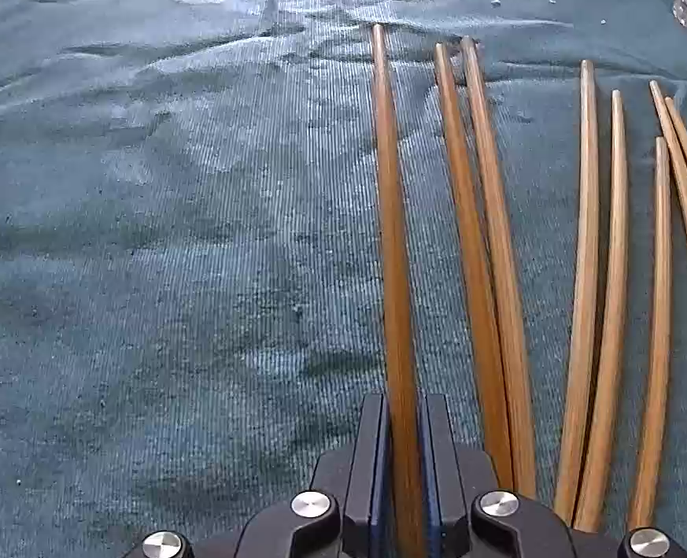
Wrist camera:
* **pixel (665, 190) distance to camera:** 6.7 inches
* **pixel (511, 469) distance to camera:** 4.6 inches
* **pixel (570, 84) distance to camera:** 8.2 inches
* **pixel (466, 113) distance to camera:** 7.6 inches
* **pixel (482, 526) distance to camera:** 2.8 inches
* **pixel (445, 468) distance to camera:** 3.4 inches
